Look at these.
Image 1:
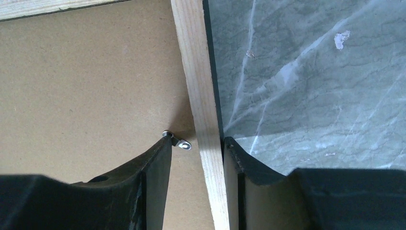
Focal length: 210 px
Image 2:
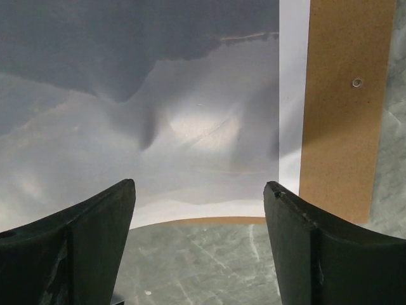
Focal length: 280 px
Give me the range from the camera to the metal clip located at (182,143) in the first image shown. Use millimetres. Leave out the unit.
162
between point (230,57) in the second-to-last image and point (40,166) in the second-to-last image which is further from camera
point (40,166) in the second-to-last image
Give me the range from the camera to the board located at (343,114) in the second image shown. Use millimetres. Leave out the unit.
137
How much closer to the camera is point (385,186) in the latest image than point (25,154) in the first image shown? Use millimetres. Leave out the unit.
38
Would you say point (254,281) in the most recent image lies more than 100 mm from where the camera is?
yep
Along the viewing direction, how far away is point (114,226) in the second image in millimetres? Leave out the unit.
120
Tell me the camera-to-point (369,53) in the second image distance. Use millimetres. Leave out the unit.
118
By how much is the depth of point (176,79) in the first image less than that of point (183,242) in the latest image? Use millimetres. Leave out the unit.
99
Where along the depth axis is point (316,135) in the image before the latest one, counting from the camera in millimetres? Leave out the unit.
145
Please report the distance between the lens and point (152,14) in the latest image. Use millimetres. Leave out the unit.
127
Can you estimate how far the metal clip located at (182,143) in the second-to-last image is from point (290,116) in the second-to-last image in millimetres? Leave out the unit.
81
